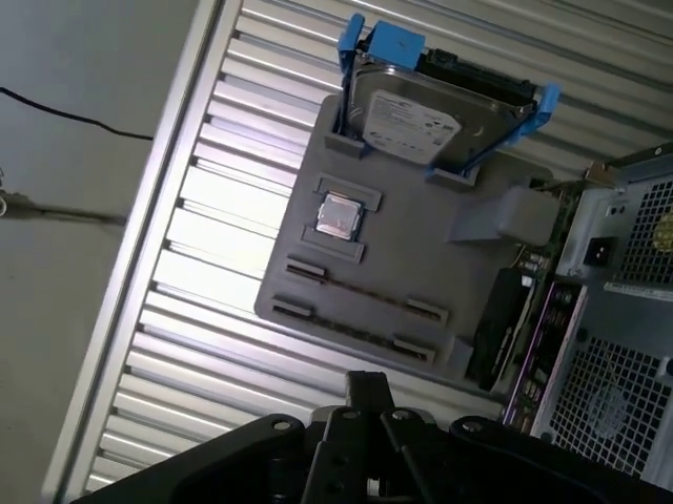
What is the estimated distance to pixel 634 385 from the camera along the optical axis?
24.4 cm

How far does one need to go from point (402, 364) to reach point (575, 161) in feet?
0.794

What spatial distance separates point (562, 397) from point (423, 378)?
11.4 centimetres

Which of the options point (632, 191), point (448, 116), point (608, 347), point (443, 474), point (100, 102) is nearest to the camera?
point (443, 474)

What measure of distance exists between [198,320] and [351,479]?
31.9 centimetres

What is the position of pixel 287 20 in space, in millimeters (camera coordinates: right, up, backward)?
(-44, 212, -369)

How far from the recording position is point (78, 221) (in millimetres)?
1135

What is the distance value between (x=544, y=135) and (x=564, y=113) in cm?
2.7

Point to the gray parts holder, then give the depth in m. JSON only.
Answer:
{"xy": [421, 264], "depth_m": 0.364}

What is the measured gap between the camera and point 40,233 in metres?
1.137

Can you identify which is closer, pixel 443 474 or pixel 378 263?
pixel 443 474

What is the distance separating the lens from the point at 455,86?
0.716ft

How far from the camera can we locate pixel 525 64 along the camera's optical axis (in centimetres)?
37.2

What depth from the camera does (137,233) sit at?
36.7 centimetres

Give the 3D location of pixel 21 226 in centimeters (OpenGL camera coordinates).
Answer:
(-87.3, 8.5, -113.6)

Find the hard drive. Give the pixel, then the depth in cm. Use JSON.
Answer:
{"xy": [410, 120], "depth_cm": 27.1}

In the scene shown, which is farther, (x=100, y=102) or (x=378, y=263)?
(x=100, y=102)

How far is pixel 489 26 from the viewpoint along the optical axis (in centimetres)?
37.1

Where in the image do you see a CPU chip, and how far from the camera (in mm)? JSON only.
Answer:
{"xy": [339, 217], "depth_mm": 352}

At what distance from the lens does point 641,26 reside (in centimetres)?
37.3
